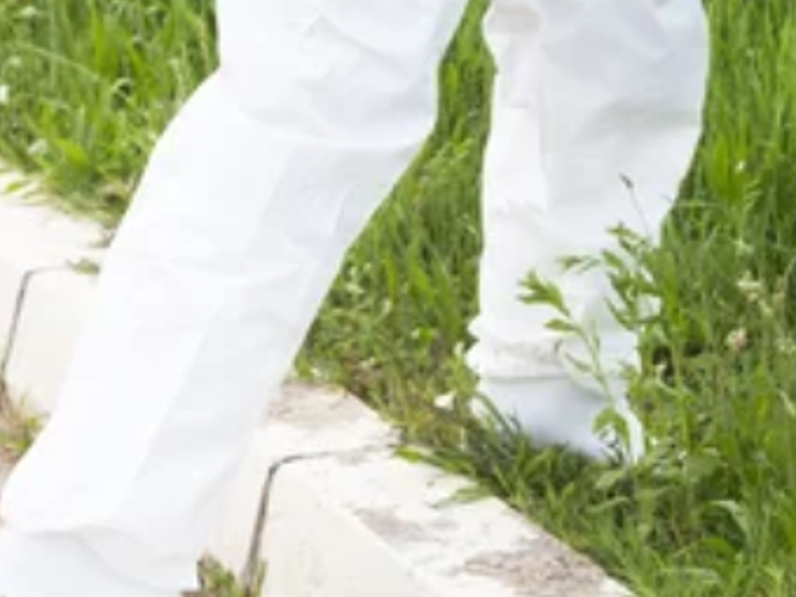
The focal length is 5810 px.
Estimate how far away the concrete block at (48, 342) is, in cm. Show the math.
Opposite edges: (65, 268), (25, 413)
Actual size ≈ 20.4 cm
Size in pixels = √((65 - 25)² + (413 - 268)²) = 150 px
Depth = focal length · actual size / size in pixels = 5810 · 20.4 / 150 = 790.2 cm
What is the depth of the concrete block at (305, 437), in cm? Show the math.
Opposite edges: (207, 556), (368, 408)
Actual size ≈ 26.3 cm
Size in pixels = √((368 - 207)² + (556 - 408)²) = 219 px
Depth = focal length · actual size / size in pixels = 5810 · 26.3 / 219 = 697.7 cm
